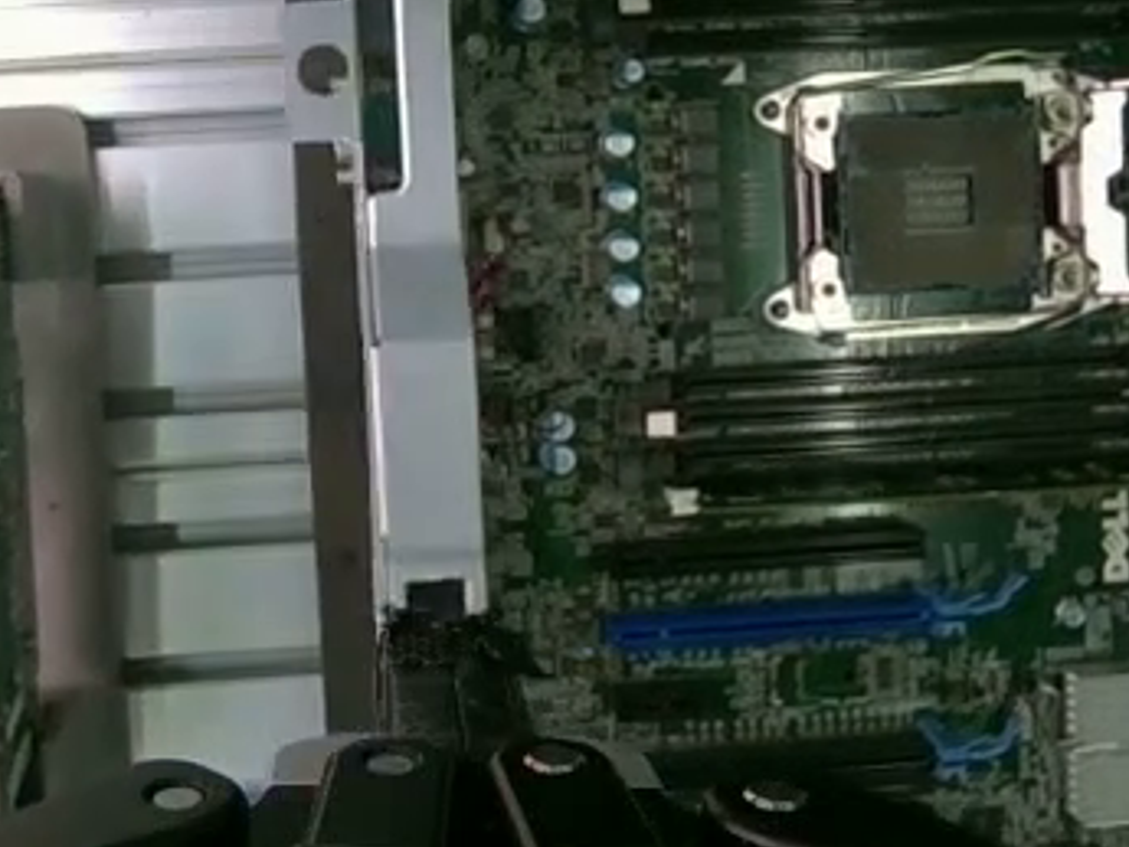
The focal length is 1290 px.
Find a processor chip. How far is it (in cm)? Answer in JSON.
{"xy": [937, 188], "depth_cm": 36.1}
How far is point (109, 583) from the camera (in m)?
0.374
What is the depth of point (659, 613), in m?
0.362
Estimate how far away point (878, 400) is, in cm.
36.2
